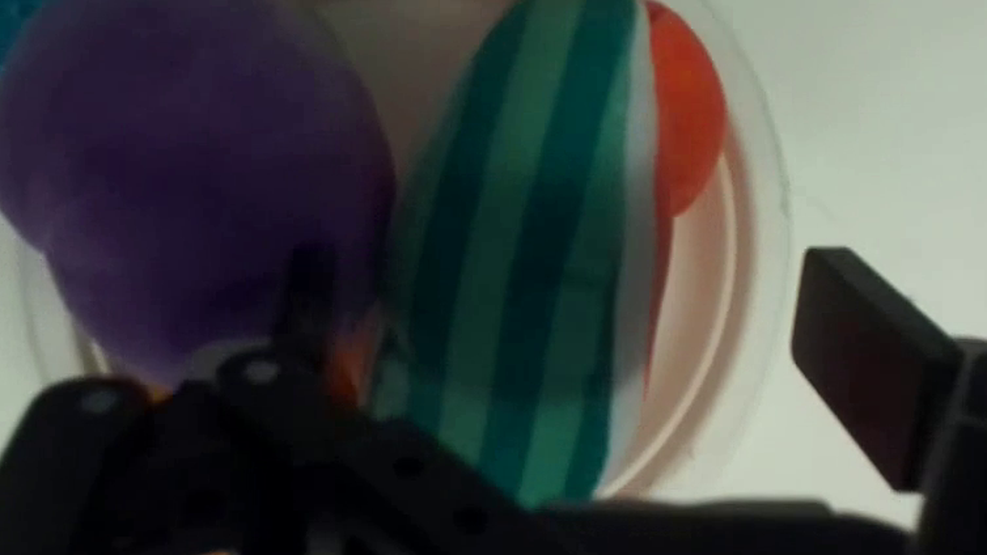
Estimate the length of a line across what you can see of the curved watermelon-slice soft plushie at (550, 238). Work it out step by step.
Actual size ≈ 4.4 cm
Edges: (399, 214), (657, 256)
Size in the image = sqrt((657 - 399)^2 + (256 - 214)^2) = 261 px
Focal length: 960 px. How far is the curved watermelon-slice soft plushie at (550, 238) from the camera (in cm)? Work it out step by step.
Distance = focal length * actual size / size in the image = 960 * 4.4 / 261 = 16.2 cm
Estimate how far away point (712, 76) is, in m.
0.223
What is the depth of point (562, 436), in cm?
15.7
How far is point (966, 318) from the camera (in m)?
0.255
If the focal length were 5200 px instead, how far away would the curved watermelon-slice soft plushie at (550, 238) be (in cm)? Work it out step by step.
Distance = focal length * actual size / size in the image = 5200 * 4.4 / 261 = 87.7 cm
